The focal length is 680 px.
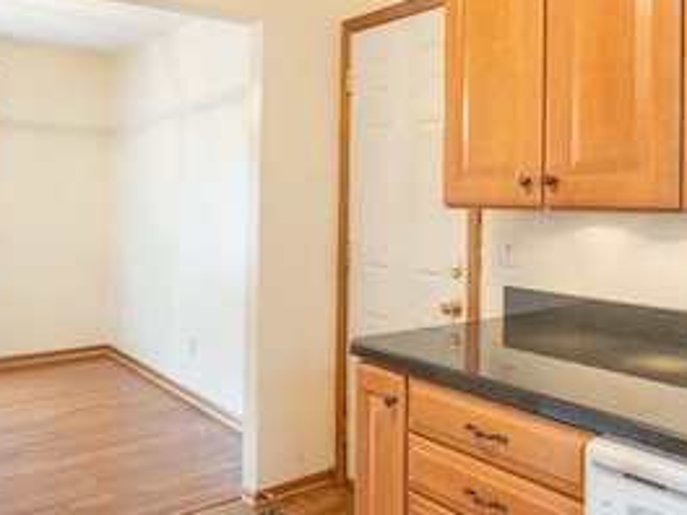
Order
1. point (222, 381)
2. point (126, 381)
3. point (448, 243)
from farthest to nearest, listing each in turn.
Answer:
1. point (126, 381)
2. point (222, 381)
3. point (448, 243)

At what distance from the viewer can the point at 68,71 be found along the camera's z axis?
19.9 ft

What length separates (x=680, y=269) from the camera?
1764mm

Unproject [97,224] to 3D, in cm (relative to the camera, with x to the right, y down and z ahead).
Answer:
(-191, -31, 631)

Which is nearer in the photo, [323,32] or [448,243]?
[448,243]

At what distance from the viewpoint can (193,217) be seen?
4.87 metres

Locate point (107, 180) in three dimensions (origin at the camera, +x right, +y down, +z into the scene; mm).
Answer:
(-1840, -674, 6304)

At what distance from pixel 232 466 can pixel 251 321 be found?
3.20 ft

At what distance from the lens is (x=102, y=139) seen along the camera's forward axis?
20.6 feet

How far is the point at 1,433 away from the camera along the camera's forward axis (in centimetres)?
451

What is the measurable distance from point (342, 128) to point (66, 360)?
3836 millimetres

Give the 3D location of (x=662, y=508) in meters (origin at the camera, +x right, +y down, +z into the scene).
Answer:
(0.57, 0.45, 1.16)

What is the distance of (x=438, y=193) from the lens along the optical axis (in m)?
2.70

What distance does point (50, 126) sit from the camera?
6.05m

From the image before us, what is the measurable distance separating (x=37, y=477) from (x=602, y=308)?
115 inches

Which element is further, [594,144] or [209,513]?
[209,513]

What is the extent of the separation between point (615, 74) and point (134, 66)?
4907mm

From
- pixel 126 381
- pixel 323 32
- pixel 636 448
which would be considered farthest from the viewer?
pixel 126 381

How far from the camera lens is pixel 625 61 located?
151 centimetres

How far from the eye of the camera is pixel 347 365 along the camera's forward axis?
3307 mm

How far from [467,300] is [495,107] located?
87 centimetres

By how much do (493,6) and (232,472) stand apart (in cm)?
269

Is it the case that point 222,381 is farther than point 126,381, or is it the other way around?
point 126,381
